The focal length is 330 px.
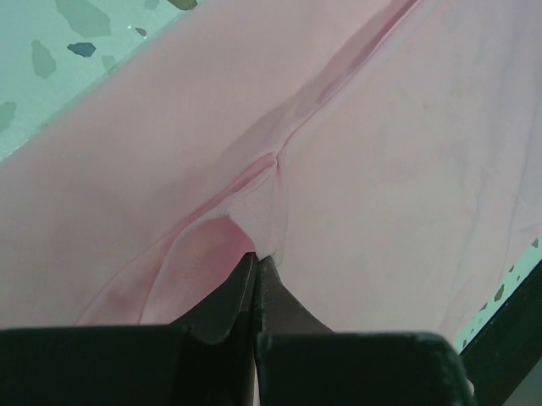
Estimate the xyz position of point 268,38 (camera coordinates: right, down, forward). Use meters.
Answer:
(-0.005, -0.095, 0.187)

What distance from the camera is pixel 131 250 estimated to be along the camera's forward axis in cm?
17.9

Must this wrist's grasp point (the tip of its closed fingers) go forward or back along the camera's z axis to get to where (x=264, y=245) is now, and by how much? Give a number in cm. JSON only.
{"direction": "forward", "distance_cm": 6.1}

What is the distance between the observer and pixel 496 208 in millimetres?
302

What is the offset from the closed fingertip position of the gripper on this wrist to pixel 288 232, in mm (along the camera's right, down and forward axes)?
(16, -7, 70)

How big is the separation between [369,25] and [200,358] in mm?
227

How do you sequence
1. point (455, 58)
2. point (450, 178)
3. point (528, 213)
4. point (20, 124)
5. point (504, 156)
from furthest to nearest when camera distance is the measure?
point (528, 213) → point (504, 156) → point (450, 178) → point (455, 58) → point (20, 124)

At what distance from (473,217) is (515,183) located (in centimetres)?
5.8

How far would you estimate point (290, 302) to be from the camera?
0.090 m

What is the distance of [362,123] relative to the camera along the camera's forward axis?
0.733 feet

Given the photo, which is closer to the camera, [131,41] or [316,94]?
[131,41]

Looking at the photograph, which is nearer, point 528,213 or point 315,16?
point 315,16

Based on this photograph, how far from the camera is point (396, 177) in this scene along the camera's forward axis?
24.6 centimetres

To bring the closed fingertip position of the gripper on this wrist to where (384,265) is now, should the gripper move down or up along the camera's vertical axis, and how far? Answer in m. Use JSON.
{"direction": "down", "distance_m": 0.023}

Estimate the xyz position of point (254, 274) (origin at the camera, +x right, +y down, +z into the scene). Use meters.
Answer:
(-0.008, 0.024, 0.115)

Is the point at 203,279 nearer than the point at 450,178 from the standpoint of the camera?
Yes

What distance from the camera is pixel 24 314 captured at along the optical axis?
0.535 ft

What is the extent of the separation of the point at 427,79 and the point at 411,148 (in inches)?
1.98

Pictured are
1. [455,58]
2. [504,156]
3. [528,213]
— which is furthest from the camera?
[528,213]

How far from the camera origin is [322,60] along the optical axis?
203mm

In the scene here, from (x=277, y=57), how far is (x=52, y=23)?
11.1cm

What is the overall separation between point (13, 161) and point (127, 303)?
0.090 m

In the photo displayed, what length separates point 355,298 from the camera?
0.837 ft

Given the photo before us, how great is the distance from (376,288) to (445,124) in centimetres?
14.0

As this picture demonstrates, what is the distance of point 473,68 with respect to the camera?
0.254 meters

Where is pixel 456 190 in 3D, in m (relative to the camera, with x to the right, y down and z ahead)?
(0.151, -0.013, 0.275)

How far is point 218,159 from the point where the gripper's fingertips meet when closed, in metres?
0.070
